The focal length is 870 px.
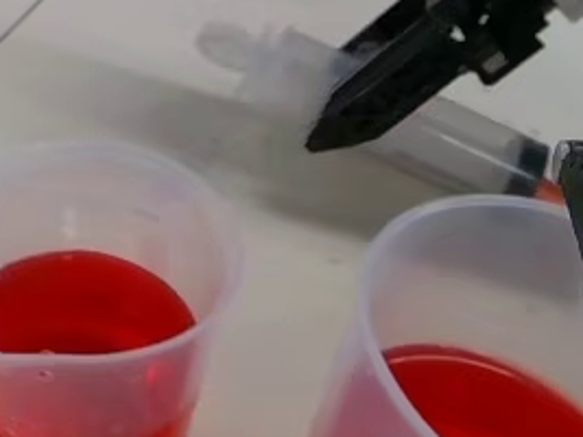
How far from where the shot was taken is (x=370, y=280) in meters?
0.191

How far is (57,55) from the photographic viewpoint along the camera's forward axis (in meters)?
0.410

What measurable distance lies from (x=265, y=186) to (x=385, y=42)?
0.259ft

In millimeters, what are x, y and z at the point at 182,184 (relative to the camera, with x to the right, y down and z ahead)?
(-30, -9, 238)

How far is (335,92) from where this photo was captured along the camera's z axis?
363 millimetres

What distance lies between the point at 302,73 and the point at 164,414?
0.203 meters

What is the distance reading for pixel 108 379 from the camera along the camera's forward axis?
195mm

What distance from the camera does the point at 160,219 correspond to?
0.244 m

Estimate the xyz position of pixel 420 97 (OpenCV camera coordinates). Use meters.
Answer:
(0.050, -0.048, 0.347)

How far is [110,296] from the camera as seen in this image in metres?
0.245

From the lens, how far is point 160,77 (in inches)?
16.28

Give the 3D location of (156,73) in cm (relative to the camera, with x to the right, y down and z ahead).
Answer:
(-6.6, -7.1, 41.4)

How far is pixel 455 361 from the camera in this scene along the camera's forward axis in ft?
0.806

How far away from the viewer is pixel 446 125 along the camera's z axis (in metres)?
0.384
